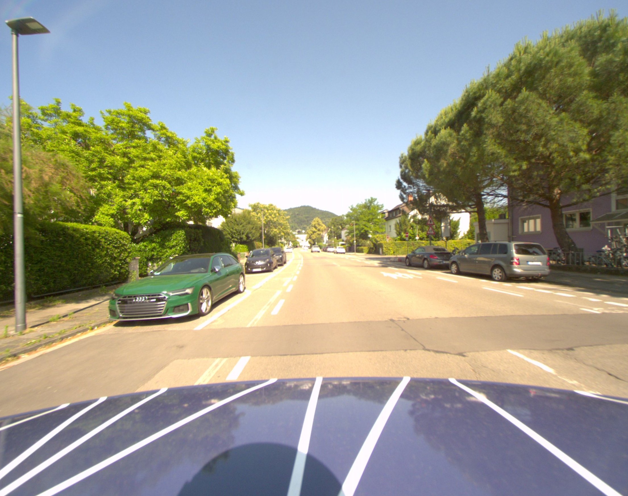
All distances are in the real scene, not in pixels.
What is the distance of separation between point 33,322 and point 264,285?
6.77 metres

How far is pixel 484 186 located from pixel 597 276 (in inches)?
232

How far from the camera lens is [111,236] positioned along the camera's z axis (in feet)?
31.9

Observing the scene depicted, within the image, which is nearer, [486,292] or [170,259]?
[486,292]

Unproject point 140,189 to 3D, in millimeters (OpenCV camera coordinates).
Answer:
(-8143, -2728, 12366)

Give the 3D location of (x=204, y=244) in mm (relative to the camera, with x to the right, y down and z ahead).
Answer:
(-7420, -219, 17753)

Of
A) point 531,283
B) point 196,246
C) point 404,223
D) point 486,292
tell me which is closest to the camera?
point 486,292

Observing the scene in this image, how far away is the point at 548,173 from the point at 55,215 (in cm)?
1710

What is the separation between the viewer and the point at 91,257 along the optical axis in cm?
878

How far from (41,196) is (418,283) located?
11792 millimetres

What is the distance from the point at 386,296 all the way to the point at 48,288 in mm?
9836

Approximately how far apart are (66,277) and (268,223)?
4738 centimetres

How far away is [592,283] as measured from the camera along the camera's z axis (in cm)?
962

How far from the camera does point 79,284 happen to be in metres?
8.47

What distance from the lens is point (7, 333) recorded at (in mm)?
5420

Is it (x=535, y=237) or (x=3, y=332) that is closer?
(x=3, y=332)

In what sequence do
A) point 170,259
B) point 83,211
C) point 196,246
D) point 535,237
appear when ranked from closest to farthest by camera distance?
point 83,211
point 170,259
point 196,246
point 535,237

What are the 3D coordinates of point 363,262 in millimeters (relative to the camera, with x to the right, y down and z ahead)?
(4731, 1389, 24636)

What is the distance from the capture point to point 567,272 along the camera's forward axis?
12.0 meters

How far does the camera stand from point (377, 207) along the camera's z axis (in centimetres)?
4940

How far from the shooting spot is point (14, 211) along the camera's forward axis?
4915 mm

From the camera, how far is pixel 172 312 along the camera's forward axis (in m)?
5.23

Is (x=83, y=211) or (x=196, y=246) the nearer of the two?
(x=83, y=211)
